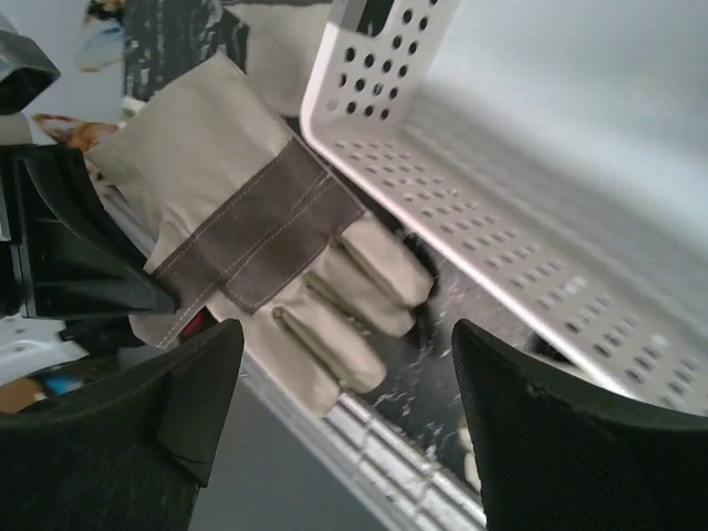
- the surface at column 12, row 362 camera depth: 41.9cm
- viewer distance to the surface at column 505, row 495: 10.0cm
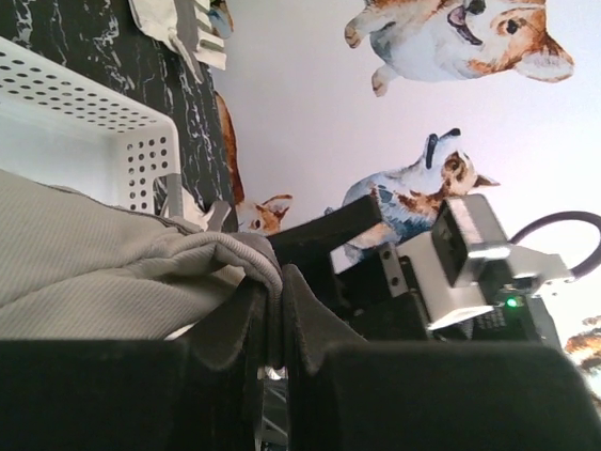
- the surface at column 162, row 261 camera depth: 13.2cm
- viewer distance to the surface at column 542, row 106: 67.1cm
